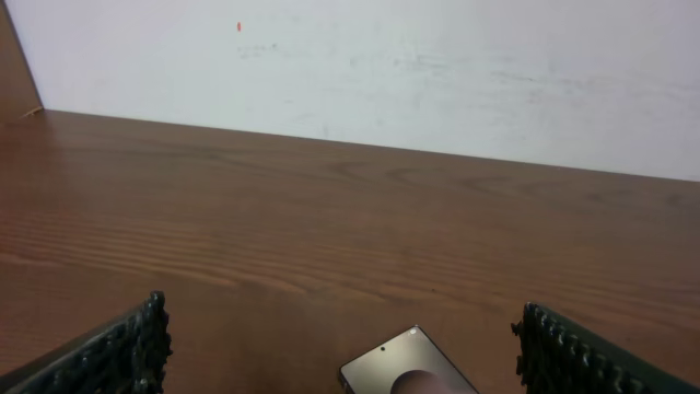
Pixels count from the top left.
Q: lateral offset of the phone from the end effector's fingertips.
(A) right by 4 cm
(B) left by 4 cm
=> (A)
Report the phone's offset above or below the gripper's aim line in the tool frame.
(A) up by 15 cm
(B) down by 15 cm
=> (B)
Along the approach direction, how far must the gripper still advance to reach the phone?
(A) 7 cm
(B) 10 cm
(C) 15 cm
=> (B)
